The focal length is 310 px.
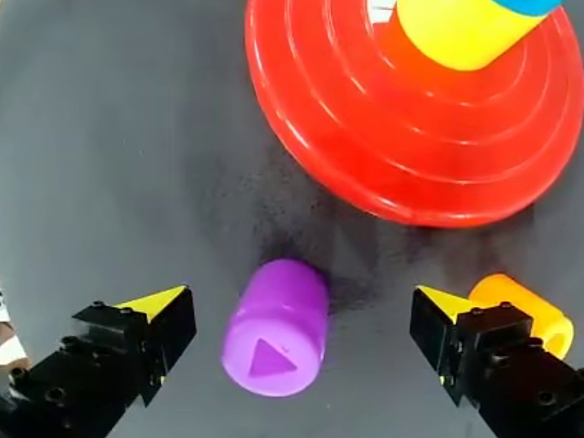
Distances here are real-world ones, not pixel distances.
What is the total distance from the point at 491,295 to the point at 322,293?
7.5 centimetres

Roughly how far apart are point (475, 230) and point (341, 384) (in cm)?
10.2

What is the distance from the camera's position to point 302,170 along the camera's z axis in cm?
12.7

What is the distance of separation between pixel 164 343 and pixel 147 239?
68 mm

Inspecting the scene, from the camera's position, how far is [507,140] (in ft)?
0.306

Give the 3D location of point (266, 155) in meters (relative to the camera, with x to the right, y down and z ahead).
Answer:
(-0.011, -0.027, 0.129)

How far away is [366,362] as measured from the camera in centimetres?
13.7

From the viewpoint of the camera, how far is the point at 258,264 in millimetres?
136

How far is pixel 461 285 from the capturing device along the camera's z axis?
0.126 m

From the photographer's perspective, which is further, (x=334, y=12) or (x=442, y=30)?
(x=334, y=12)

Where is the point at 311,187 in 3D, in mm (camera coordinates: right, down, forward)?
(8, -13, 127)

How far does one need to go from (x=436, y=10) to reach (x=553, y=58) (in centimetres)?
7.6

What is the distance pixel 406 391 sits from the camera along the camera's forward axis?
0.451ft

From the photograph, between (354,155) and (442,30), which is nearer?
(442,30)

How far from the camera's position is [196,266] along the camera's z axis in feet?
0.460

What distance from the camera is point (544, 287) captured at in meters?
0.122

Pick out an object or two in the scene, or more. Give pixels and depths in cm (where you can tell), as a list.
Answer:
- purple cylinder (276,326): 8.0 cm
- orange cylinder (525,308)

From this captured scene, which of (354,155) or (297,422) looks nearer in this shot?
(354,155)
